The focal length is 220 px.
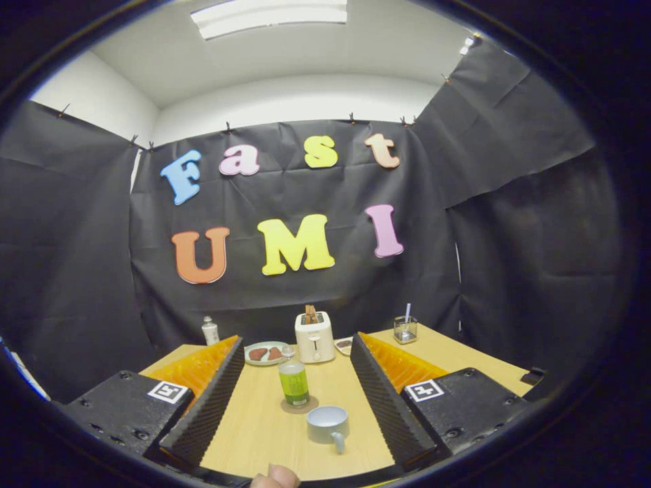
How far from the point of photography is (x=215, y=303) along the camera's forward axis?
0.939 metres

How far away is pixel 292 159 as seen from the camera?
1.170 meters

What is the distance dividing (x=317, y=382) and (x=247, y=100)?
208.7 centimetres

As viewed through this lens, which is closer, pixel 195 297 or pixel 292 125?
pixel 195 297

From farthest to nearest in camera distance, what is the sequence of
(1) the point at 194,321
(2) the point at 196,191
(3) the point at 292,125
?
1. (3) the point at 292,125
2. (2) the point at 196,191
3. (1) the point at 194,321

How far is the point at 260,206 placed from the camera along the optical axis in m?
1.085

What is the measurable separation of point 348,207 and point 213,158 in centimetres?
87.6

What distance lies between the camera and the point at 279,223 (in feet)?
3.557

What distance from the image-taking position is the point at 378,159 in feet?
4.121

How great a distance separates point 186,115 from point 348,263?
6.097 ft

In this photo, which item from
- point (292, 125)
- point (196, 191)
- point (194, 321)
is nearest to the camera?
point (194, 321)

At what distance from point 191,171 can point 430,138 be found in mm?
1576

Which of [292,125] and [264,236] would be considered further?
[292,125]

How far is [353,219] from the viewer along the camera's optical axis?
1.141 metres

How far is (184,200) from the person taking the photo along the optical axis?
3.350ft

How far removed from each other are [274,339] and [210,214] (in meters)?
0.811

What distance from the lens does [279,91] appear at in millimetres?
1383

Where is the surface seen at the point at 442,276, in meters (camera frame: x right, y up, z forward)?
(0.691, -0.212, 1.135)

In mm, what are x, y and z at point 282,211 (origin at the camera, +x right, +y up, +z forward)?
(-219, 195, 1099)

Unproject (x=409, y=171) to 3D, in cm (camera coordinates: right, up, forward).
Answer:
(54.7, 53.1, 125.6)

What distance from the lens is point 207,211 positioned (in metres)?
1.034

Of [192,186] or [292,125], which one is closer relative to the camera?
[192,186]

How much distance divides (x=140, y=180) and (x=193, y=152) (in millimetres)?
414
